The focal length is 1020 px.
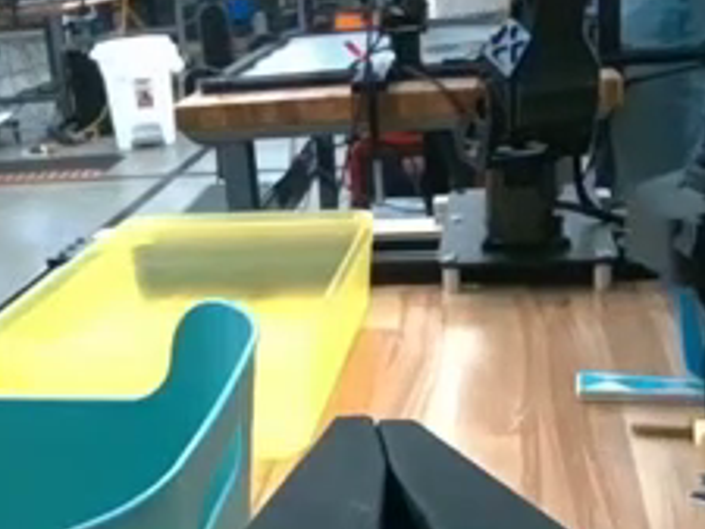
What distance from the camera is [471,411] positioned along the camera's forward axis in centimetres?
56.2

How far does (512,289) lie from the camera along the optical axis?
2.474 ft

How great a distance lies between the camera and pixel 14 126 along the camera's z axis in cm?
544.3

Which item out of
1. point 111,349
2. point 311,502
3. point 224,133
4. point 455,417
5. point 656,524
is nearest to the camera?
point 311,502

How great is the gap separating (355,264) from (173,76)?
4698 millimetres

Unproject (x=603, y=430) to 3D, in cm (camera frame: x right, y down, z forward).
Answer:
(12.9, 8.6, 53.3)

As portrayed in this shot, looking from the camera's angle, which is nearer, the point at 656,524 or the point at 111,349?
the point at 656,524

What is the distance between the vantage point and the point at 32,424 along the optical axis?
1.441 feet

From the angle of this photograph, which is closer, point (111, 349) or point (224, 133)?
point (111, 349)

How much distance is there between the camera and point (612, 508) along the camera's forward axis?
45.9 cm

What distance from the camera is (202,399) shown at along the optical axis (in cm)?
41.3

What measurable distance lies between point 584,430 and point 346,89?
4.556 feet

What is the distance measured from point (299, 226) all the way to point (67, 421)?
36.5 centimetres

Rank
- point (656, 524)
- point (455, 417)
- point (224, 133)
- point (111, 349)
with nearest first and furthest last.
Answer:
1. point (656, 524)
2. point (455, 417)
3. point (111, 349)
4. point (224, 133)

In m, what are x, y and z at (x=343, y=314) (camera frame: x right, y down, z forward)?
(-0.007, 0.032, 0.642)

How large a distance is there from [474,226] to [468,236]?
0.022m

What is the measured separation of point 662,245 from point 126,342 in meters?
0.383

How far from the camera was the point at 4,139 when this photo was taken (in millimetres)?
5465

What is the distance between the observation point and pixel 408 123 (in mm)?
1799

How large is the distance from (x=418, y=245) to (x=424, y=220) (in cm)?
5.0

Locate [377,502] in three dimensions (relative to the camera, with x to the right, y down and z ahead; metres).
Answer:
(0.002, 0.019, 0.082)

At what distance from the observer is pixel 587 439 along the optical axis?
52.3 centimetres

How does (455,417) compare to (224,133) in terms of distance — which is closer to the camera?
(455,417)
